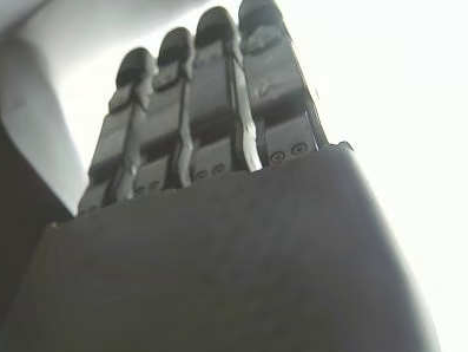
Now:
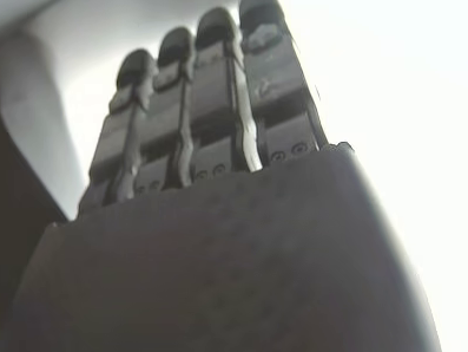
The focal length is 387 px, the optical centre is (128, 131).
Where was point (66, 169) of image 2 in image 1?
[68, 170]
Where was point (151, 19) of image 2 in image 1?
[141, 15]
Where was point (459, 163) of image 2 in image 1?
[461, 130]
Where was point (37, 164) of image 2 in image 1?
[42, 168]
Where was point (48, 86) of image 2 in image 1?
[46, 90]
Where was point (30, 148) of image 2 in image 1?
[34, 152]
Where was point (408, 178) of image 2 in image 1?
[411, 150]
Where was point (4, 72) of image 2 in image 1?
[1, 80]
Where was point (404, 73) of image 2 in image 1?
[397, 45]
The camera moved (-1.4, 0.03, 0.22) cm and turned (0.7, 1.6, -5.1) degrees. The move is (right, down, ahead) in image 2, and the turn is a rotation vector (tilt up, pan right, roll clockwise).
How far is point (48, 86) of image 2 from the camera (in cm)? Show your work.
Same point in image 1: (46, 90)
Lens distortion: small
With the camera's turn undone = (46, 90) rotated by (-0.7, -1.6, 5.1) degrees = (39, 87)
Shift in x = 39 - 48 = -9 px, too small to triangulate
Estimated depth ≈ 51.7 cm
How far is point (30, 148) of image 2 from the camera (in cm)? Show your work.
Same point in image 1: (34, 152)
Lens distortion: small
With the camera's turn undone = (34, 152) rotated by (-0.7, -1.6, 5.1) degrees = (21, 148)
Shift in x = 21 - 30 = -9 px, too small to triangulate
Estimated depth ≈ 56.9 cm
